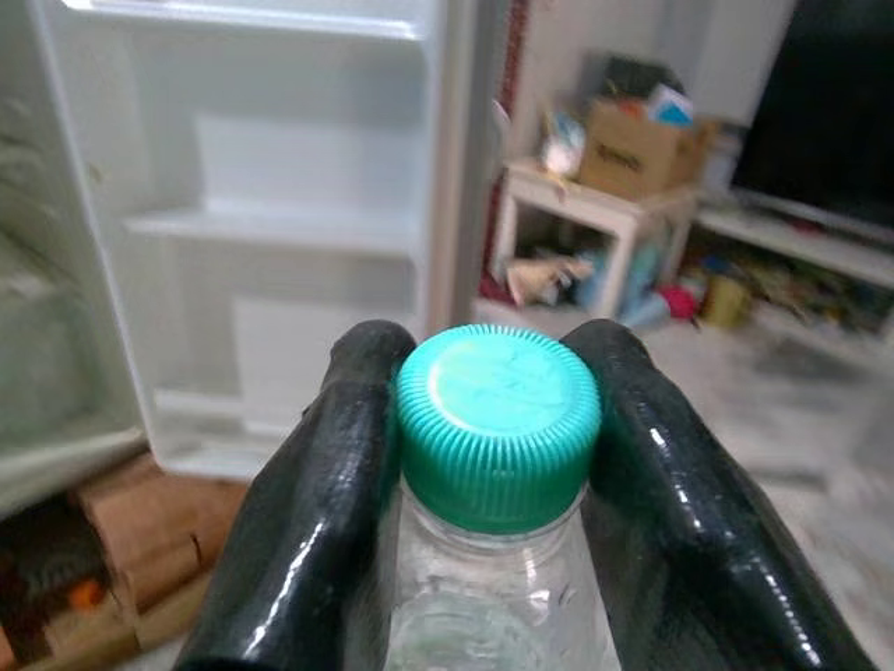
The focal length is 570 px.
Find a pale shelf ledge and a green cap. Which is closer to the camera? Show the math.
Pale shelf ledge: pixel (312, 231), depth ≈ 60.0 cm
Green cap: pixel (497, 404), depth ≈ 7.5 cm
Comparison: 7.5 < 60.0
Answer: green cap
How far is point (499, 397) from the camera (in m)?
0.08
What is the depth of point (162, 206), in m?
0.63
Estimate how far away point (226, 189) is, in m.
0.63
